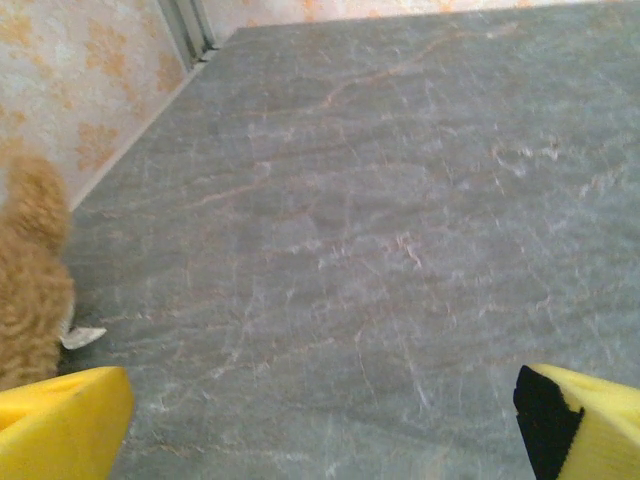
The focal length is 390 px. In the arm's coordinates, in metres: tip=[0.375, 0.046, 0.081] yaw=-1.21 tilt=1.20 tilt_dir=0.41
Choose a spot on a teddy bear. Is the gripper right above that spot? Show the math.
Teddy bear: pixel (30, 310)
Spot straight below the gripper: (345, 460)
Error right in the image ~ -0.122 m
Error up in the image ~ 0.048 m
Image right, in the arm's axes = (cos(yaw), sin(yaw)) = (cos(-1.21), sin(-1.21)) = (0.353, -0.936)
Image up, in the arm's axes = (-sin(yaw), cos(yaw)) = (0.936, 0.353)
Move = error right * image right + error up * image up = -0.122 * (0.353, -0.936) + 0.048 * (0.936, 0.353) = (0.002, 0.131) m
New position = tip + move = (0.375, 0.046) + (0.002, 0.131) = (0.377, 0.177) m
Length of the move = sqrt(0.002**2 + 0.131**2) = 0.131 m
Lined up (within 0.02 m)? 0.131 >= 0.02, so no
